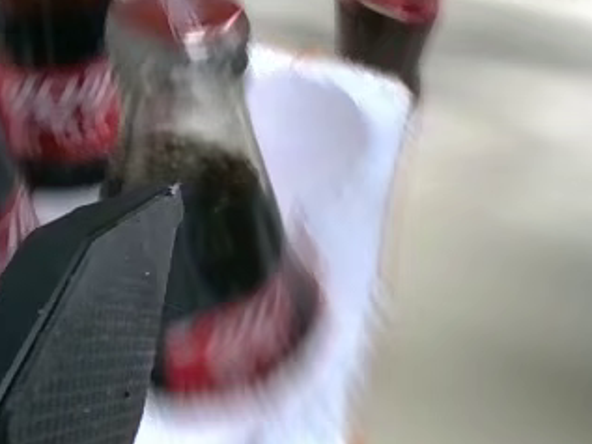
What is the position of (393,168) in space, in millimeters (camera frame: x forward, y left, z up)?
(242, -32, 18)

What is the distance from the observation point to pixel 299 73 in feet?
0.92

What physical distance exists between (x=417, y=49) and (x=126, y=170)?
257 millimetres

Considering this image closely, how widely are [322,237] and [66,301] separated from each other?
0.15 metres

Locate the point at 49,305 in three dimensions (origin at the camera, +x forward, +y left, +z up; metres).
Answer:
(0.069, 0.022, -0.007)

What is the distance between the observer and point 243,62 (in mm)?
160

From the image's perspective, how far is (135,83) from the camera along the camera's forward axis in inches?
6.09

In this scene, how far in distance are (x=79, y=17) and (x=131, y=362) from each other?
0.19 metres

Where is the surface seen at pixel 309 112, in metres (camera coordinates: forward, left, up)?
(0.271, -0.005, 0.040)

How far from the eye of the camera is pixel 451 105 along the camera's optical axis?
447 mm

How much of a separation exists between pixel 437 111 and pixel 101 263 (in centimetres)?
38.6

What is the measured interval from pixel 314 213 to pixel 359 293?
34 millimetres

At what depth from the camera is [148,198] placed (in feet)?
0.31

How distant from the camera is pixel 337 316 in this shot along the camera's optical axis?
0.664ft

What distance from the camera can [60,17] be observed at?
24.2 centimetres

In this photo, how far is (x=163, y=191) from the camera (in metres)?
0.10

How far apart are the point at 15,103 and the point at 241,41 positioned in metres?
0.13

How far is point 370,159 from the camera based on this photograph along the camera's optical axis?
0.800 ft
